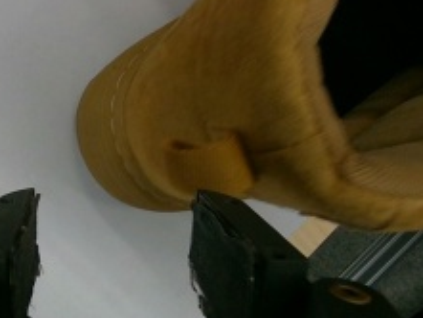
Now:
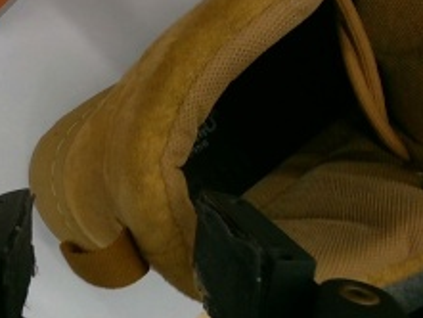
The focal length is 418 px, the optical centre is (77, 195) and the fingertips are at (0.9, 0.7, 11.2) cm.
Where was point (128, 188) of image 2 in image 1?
[253, 68]
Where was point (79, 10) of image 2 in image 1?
out of view
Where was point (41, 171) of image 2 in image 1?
[95, 110]
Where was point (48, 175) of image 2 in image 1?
[107, 111]
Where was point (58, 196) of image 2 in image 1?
[117, 133]
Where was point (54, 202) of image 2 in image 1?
[112, 140]
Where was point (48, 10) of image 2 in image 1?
out of view
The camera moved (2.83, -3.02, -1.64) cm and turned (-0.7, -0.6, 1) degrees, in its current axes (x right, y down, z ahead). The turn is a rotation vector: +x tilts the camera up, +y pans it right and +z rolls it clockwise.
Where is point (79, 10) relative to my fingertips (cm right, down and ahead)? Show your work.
In image 1: out of view, so can't triangulate
Depth ~ 23.3 cm
Right of the camera = (x - centre x) * depth / focal length = (79 - 77) * 23.3 / 418 = 0.1 cm
Down from the camera = (y - centre y) * depth / focal length = (10 - 195) * 23.3 / 418 = -10.3 cm
From the fingertips = (right, down, depth) - fingertips = (0.1, -10.3, 23.3) - (0.9, 0.7, 11.2) = (-0.8, -11.0, 12.1) cm
Would closing now pinch that exact spot? no
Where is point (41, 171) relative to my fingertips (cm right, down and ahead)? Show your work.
In image 1: (95, 110)
Lens distortion: small
Corrected for the turn = (95, 110) rotated by (0.7, 0.6, -1) degrees = (98, 104)
Disparity in y = 104 - 171 = -67 px
Pixels from centre = 104 - 195 = -91 px
Depth = (focal length * move down - pixels from centre * move ahead) / disparity = (418 * (-3.02) - (-91) * (-1.64)) / (-67) = (-1262.36 - 149.24) / (-67) = -1411.6 / (-67) = 21.1 cm
Right of the camera = (x - centre x) * depth / focal length = (41 - 77) * 21.1 / 418 = -1.8 cm
Down from the camera = (y - centre y) * depth / focal length = (171 - 195) * 21.1 / 418 = -1.2 cm
From the fingertips = (right, down, depth) - fingertips = (-1.8, -1.2, 21.1) - (0.9, 0.7, 11.2) = (-2.7, -1.9, 9.9) cm
Would closing now pinch that exact spot? no
